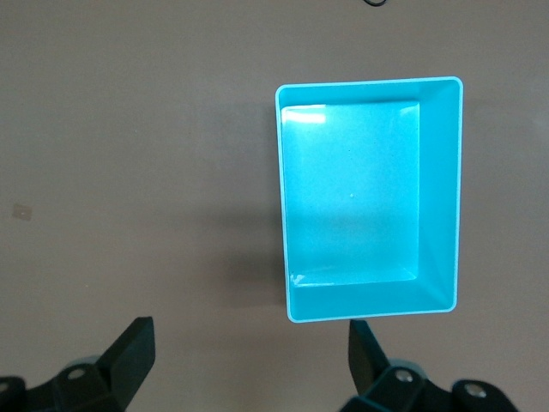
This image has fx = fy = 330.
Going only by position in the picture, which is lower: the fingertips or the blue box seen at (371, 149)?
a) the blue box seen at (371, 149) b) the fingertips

b

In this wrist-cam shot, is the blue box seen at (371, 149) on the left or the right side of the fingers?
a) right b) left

a

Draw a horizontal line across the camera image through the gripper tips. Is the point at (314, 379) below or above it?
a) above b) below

b

